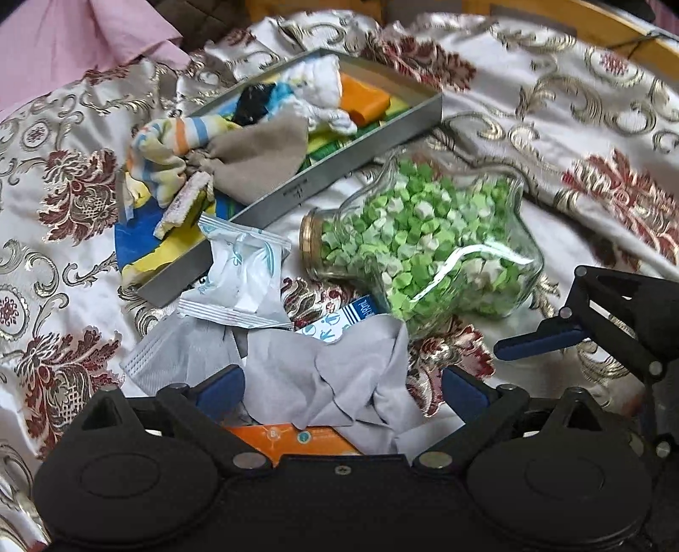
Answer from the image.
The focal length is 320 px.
Can you see the white sealed packet?
yep

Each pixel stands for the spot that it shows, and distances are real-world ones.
From pixel (146, 362), how far is pixel (528, 145)? Reply in plain English.
That's roughly 36.1 centimeters.

Looking at this photo, what's the depth of pixel (216, 41)? Reply in plain English.
44.9 centimeters.

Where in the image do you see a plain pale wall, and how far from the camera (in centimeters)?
I don't see a plain pale wall.

Need depth of the grey metal tray at (352, 166) from the camera. Reply in plain English.
Roughly 27.1 centimeters.

